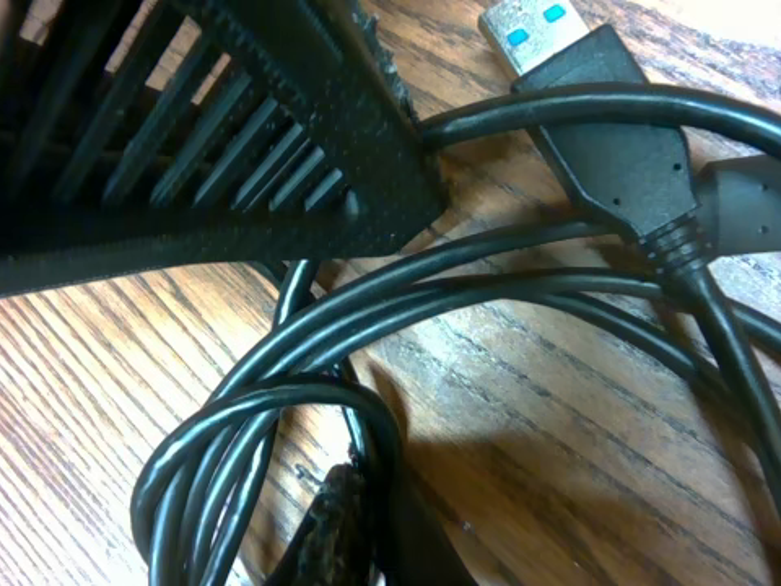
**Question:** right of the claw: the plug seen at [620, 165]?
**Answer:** Yep.

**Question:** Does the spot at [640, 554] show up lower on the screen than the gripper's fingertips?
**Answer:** Yep.

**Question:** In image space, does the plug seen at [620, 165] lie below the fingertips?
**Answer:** Nope.

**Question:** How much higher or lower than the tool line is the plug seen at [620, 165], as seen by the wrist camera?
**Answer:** A correction of 5.7 centimeters up.

